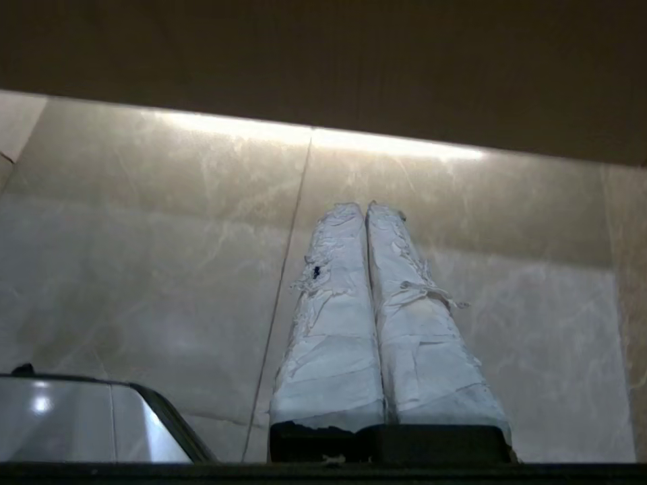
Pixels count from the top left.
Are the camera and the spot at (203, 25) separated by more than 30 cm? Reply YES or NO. YES
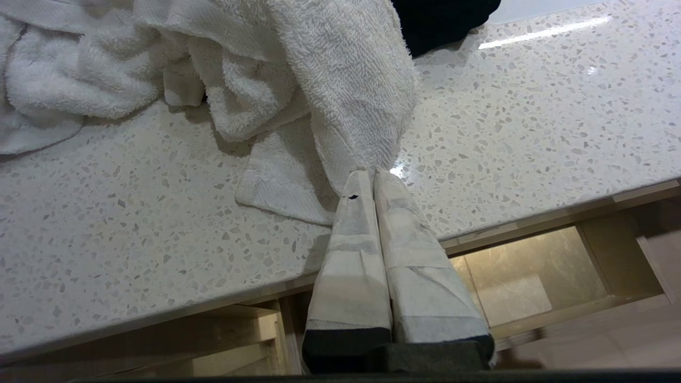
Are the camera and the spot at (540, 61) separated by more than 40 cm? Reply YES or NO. NO
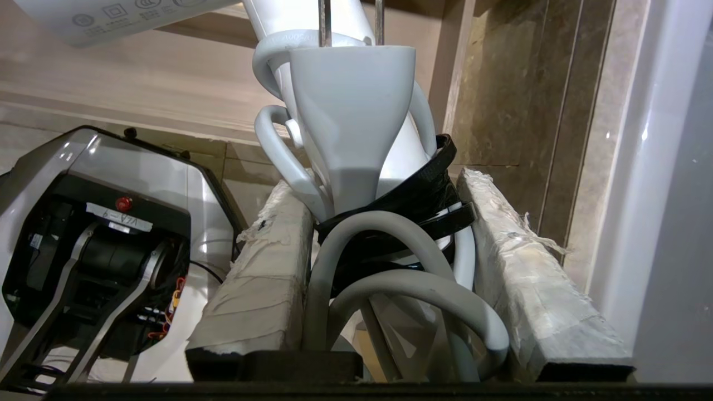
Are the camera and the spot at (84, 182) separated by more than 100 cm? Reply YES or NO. NO
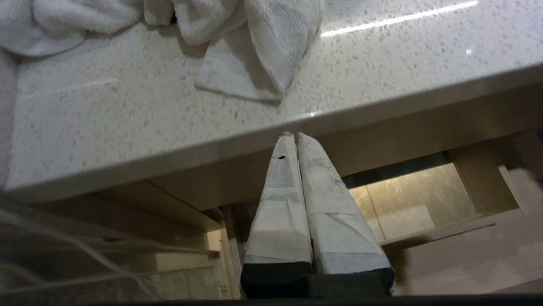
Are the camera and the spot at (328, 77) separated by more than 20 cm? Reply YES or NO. YES
